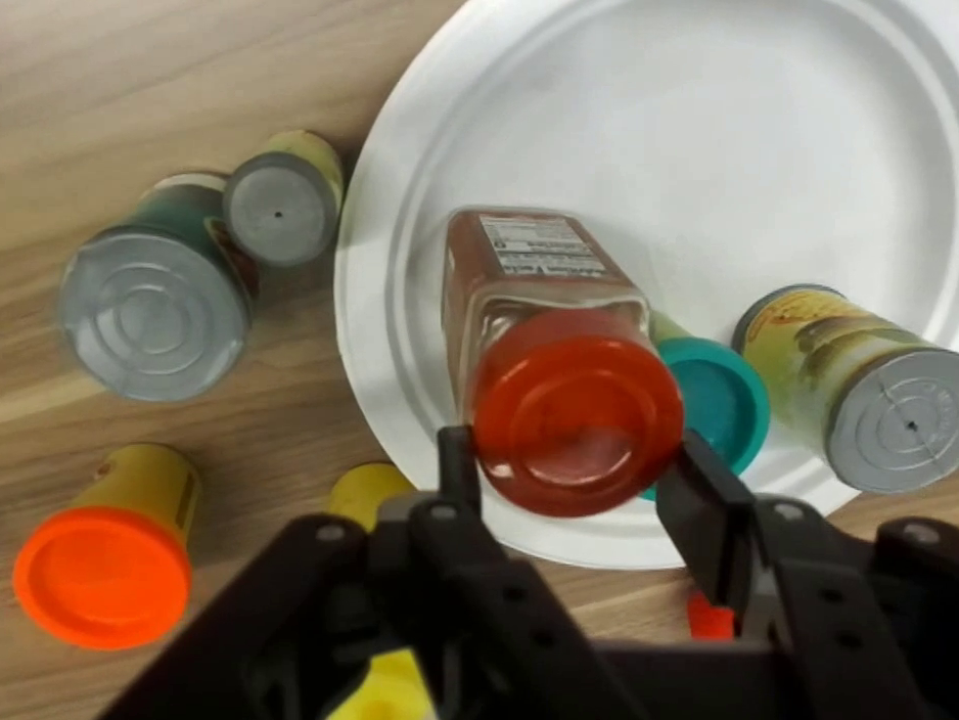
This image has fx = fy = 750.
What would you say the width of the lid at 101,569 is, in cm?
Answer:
I'd estimate 5.1 cm.
